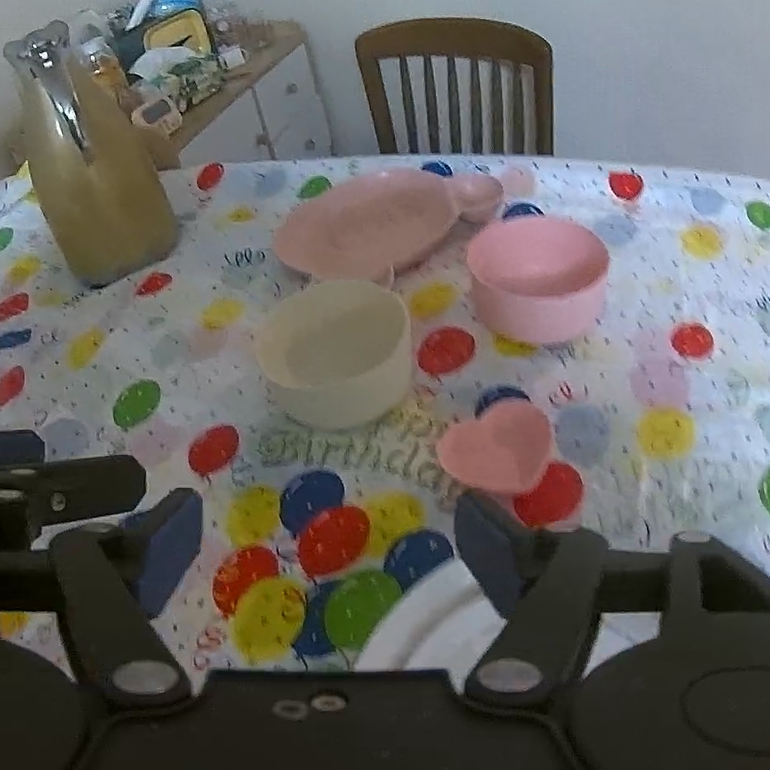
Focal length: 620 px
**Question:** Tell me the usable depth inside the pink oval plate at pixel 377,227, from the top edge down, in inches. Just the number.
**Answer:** 0.8

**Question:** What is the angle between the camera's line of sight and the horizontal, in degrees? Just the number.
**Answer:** 47

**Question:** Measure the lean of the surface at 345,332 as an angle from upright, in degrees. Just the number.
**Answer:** 48

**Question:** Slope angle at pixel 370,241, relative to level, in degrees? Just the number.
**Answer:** 2

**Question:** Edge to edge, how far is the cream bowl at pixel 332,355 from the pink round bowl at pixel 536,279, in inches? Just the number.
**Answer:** 2.2

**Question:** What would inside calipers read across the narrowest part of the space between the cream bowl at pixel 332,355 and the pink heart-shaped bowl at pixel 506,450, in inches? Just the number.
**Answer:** 1.7

